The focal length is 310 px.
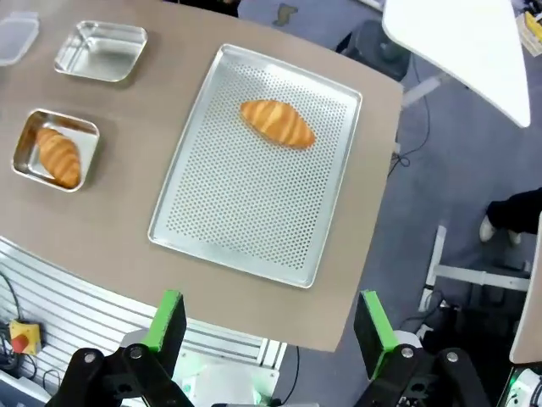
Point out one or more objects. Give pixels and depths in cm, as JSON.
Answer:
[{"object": "tray", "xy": [246, 212], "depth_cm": 54.3}]

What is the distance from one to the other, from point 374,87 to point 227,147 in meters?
0.347

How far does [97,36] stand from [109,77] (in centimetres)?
11.4

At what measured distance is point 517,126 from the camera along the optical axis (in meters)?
1.813

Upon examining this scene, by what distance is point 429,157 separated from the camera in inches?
64.24

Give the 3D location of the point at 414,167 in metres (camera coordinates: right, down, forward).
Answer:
(0.815, -0.240, 1.609)

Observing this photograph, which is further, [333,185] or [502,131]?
[502,131]

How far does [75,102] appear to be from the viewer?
1.646 ft

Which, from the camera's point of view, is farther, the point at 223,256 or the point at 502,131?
the point at 502,131

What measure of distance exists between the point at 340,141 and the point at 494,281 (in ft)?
3.511

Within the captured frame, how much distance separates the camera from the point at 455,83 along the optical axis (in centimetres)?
171.6

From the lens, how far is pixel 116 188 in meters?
0.508

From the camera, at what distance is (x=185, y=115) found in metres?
0.538

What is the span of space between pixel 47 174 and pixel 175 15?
0.421 meters

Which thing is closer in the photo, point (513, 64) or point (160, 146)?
point (160, 146)

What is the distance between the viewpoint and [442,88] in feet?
5.545

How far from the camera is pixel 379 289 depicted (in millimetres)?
1536

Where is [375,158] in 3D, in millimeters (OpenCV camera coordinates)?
(212, -105, 595)
